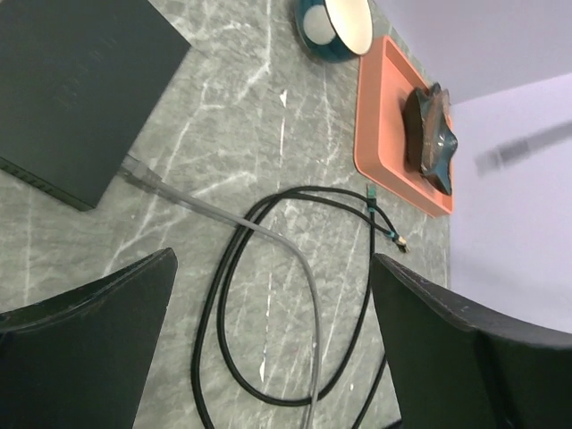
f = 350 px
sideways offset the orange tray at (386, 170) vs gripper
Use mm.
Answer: 153 to the right
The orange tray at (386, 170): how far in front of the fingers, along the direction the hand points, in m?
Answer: 0.305
